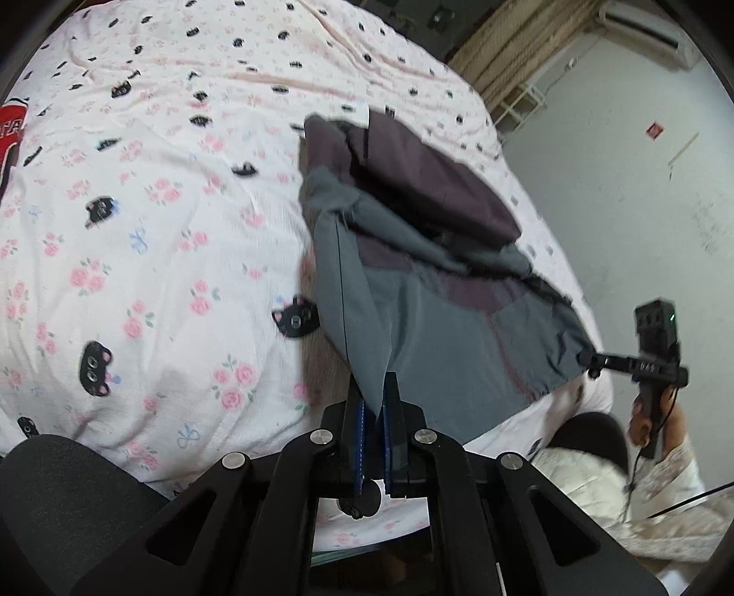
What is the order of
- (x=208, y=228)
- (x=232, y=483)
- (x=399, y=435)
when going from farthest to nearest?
(x=208, y=228) → (x=399, y=435) → (x=232, y=483)

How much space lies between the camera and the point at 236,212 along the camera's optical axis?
0.186 meters

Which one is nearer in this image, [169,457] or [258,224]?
[169,457]

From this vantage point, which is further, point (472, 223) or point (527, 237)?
point (527, 237)

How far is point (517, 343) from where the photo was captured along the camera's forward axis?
0.276 m

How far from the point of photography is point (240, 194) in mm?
196

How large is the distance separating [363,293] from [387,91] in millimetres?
787

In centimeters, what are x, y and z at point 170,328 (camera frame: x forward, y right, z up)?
(12.7, -10.8, -1.0)

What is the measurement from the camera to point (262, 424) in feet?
0.442

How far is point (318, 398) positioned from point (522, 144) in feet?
7.305

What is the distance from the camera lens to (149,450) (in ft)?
0.320

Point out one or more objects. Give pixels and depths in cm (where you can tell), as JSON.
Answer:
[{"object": "pink bedsheet", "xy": [138, 229], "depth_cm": 13.7}, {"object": "grey jacket", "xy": [436, 330], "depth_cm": 22.1}, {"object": "red garment", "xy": [12, 133]}]

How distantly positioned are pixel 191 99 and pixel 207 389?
1.254 ft

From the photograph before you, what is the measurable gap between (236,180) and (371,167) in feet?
0.393

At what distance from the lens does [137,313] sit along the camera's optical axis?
119 millimetres

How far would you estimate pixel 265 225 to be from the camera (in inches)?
7.65

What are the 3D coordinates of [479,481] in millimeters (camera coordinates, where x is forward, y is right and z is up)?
(61, 30, -46)

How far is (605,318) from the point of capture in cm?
103.4
